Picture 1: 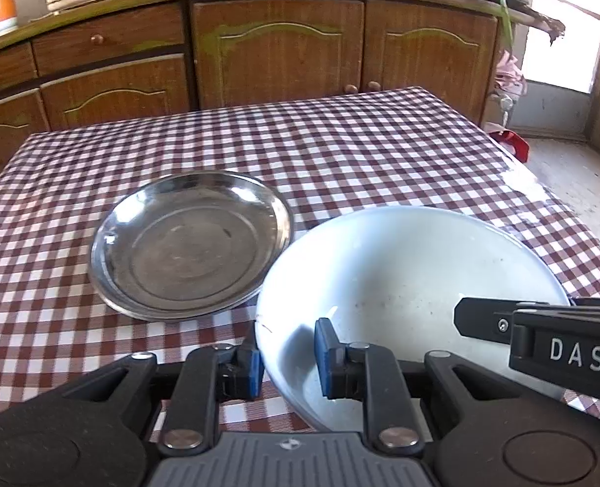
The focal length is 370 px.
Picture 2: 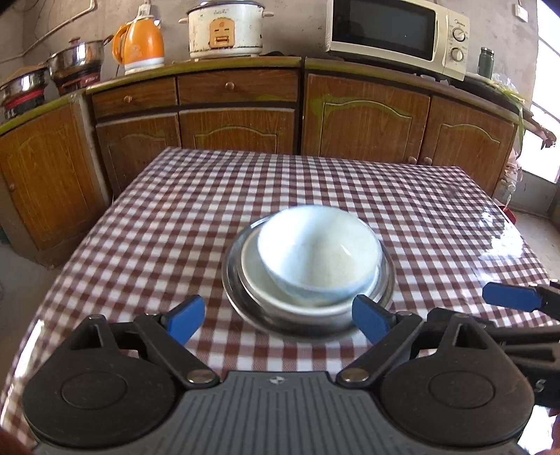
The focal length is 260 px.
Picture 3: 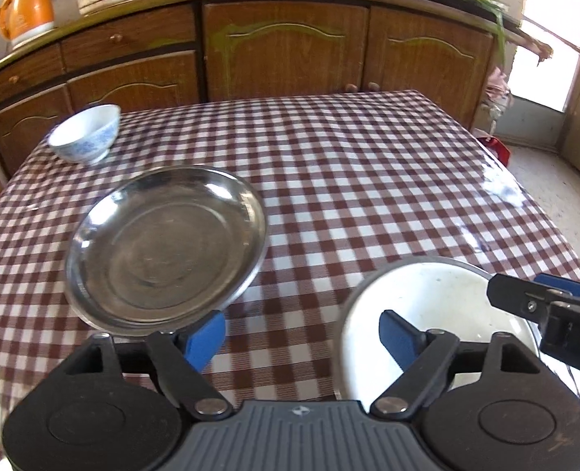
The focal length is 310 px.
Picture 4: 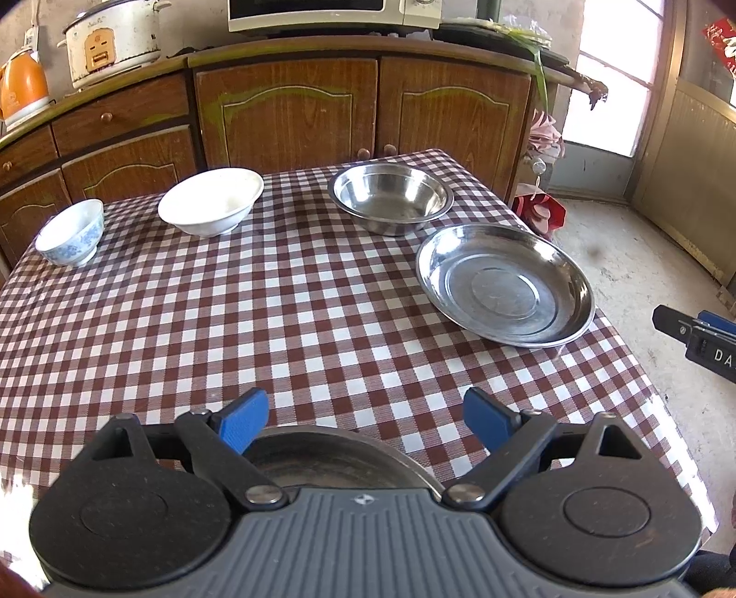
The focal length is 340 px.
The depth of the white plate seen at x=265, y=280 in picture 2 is 26.3 centimeters.
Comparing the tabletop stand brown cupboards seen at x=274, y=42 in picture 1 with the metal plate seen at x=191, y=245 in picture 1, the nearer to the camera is the metal plate.
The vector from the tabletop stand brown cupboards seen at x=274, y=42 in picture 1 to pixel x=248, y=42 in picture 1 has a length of 5.7 centimeters.
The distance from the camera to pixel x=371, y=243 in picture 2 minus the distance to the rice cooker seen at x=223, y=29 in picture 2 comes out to -34.8 centimeters.
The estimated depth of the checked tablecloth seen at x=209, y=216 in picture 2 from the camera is 43.6 centimeters.
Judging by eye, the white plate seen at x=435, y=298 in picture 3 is 19.7 centimeters from the camera.
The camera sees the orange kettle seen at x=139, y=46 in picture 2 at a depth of 65.6 centimeters.
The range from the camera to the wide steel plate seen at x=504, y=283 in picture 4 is 38.8 centimeters.
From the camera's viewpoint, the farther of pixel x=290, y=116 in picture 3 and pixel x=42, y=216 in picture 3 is pixel x=290, y=116 in picture 3.
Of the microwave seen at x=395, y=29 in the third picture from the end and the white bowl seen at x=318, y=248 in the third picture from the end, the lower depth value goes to the white bowl.
